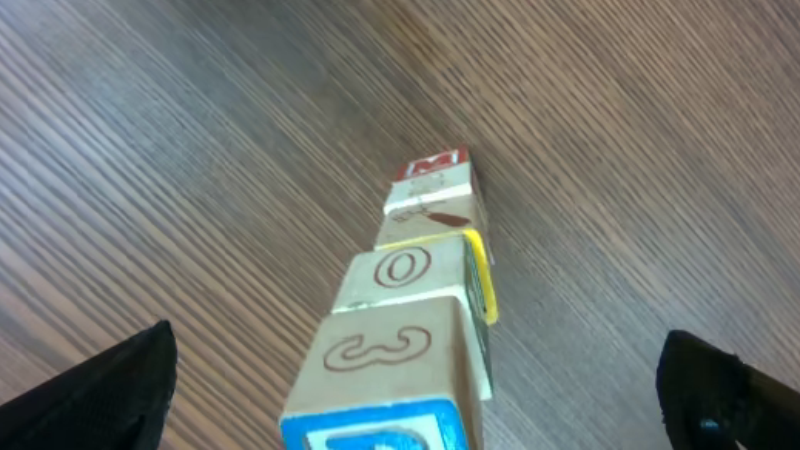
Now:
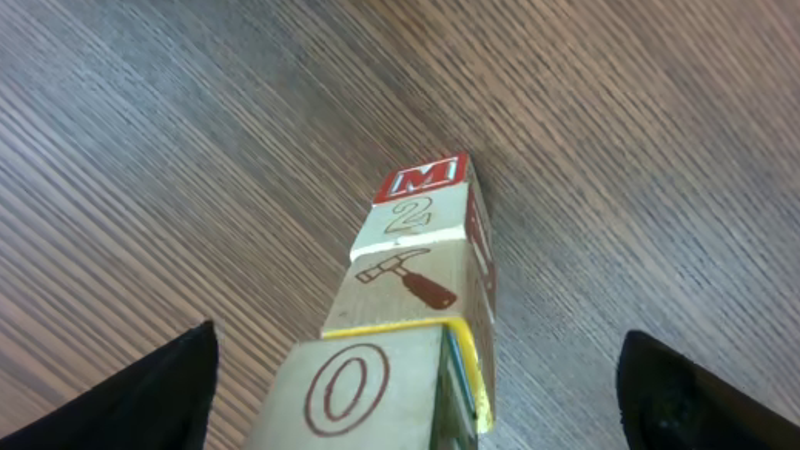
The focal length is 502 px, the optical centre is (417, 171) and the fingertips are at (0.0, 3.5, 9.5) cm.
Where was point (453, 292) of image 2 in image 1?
[467, 218]
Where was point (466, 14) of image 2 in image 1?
[464, 37]
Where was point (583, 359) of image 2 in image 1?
[563, 324]
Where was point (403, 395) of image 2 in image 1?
[443, 264]
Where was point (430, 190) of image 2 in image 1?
[439, 169]
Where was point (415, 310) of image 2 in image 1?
[441, 229]
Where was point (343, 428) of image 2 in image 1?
[404, 282]
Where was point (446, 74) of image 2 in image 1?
[448, 84]
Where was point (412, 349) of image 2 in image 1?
[444, 245]
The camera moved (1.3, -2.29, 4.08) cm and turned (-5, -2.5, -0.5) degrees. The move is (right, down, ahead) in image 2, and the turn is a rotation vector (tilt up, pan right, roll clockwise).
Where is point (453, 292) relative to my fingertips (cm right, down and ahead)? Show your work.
Match in image 1: (467, 218)
Lens distortion: small
Corrected for the turn = (467, 218) rotated by (5, 2.5, 0.5) degrees = (489, 175)
Parallax in y = 175 − 292 = -117 px
Pixels from centre = 175 − 171 = 4 px
Depth = (focal length × move down − pixels from centre × move ahead) / parallax = (502 × (-2.29) − 4 × 4.08) / (-117) = (-1149.58 − 16.32) / (-117) = -1165.9 / (-117) = 10.0 cm
Right of the camera = (x − centre x) × depth / focal length = (453 − 417) × 10.0 / 502 = 0.7 cm
Down from the camera = (y − centre y) × depth / focal length = (292 − 171) × 10.0 / 502 = 2.4 cm
Offset = (right, down, depth) − fingertips = (0.7, 2.4, 10.0) − (0.0, 3.5, 9.5) = (0.7, -1.1, 0.5) cm
Between the fingers? maybe
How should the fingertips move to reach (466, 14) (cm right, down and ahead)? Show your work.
Match in image 1: (464, 37)
Lens distortion: small
Corrected for the turn = (464, 37) rotated by (5, 2.5, 0.5) degrees = (489, -11)
Parallax in y = -11 − 14 = -25 px
Pixels from centre = -11 − 171 = -182 px
Depth = (focal length × move down − pixels from centre × move ahead) / parallax = (502 × (-2.29) − (-182) × 4.08) / (-25) = (-1149.58 − (-742.56)) / (-25) = -407.02 / (-25) = 16.3 cm
Right of the camera = (x − centre x) × depth / focal length = (466 − 417) × 16.3 / 502 = 1.6 cm
Down from the camera = (y − centre y) × depth / focal length = (14 − 171) × 16.3 / 502 = -5.1 cm
Offset = (right, down, depth) − fingertips = (1.6, -5.1, 16.3) − (0.0, 3.5, 9.5) = (1.6, -8.6, 6.8) cm
Between the fingers? no
